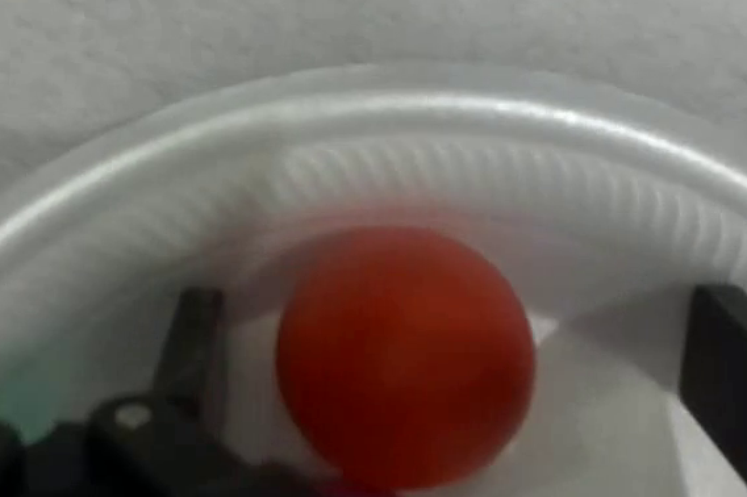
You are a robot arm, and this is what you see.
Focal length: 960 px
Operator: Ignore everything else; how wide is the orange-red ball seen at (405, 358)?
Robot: Approximately 4.3 centimeters
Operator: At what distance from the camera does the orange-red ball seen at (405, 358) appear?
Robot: Approximately 14.8 centimeters
